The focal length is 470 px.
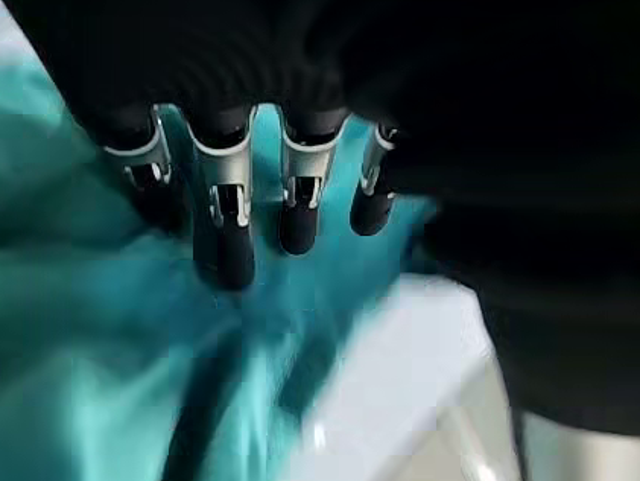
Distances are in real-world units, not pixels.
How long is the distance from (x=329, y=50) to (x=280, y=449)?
121mm

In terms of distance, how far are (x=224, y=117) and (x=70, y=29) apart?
3.5 cm

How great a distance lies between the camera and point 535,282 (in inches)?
2.77

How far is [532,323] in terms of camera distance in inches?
2.87

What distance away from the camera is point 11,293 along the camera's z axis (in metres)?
0.12

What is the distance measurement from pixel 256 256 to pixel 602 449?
113 millimetres

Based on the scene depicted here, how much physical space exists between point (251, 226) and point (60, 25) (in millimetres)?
89

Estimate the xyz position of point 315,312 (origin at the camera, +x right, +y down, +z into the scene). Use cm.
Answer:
(-0.2, 2.6, 16.8)

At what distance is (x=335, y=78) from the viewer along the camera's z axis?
2.77 inches

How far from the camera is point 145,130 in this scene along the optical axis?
112 mm

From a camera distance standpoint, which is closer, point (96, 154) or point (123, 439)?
point (123, 439)

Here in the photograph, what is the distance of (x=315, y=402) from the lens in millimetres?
168

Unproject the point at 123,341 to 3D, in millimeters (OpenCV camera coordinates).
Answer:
(-54, 28, 124)

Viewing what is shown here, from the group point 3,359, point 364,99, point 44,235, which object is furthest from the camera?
point 44,235

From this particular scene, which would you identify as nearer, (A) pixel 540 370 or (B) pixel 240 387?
(A) pixel 540 370

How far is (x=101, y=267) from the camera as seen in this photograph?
134mm

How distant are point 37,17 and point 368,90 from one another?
54mm

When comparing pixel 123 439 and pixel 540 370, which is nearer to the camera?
pixel 540 370

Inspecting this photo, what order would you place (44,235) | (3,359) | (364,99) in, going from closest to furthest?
(364,99), (3,359), (44,235)

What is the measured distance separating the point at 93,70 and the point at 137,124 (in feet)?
0.08

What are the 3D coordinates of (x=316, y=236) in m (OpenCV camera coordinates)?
(-0.001, -0.001, 0.175)

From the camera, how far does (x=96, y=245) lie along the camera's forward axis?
0.458 ft

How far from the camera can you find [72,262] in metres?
0.13
